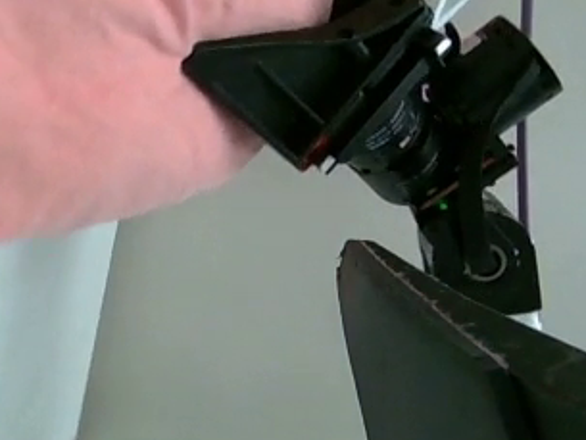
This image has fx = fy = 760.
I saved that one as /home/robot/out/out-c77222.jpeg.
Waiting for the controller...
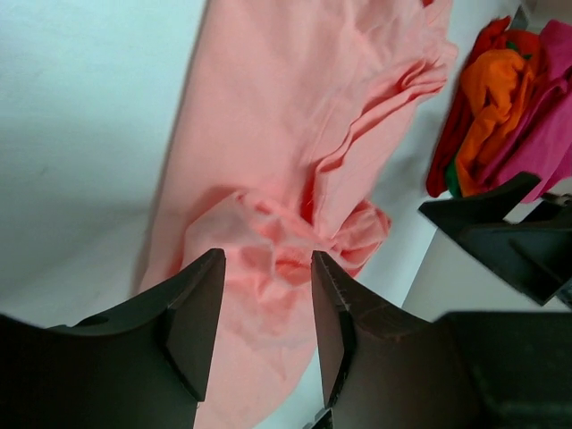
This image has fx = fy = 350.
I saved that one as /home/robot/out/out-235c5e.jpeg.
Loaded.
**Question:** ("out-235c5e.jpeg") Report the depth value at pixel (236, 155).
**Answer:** 18.2 cm

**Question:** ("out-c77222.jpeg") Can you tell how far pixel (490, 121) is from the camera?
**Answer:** 44.9 cm

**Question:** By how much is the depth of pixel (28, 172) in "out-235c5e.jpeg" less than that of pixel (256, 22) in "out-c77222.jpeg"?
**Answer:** 23.1 cm

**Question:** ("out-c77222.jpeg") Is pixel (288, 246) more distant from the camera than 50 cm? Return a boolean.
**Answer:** true

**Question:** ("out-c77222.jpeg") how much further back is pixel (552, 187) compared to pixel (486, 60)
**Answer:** 38.2 cm

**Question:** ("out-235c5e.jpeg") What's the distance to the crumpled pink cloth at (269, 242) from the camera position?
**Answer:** 19.6 cm

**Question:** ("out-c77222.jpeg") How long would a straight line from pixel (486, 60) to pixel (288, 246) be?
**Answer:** 41.1 cm

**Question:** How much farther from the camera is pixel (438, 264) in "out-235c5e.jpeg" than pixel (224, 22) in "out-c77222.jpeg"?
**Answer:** 39.9 cm

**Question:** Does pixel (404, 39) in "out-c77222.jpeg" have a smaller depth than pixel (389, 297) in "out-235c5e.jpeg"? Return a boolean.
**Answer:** true

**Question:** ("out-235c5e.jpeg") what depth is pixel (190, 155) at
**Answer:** 16.4 cm

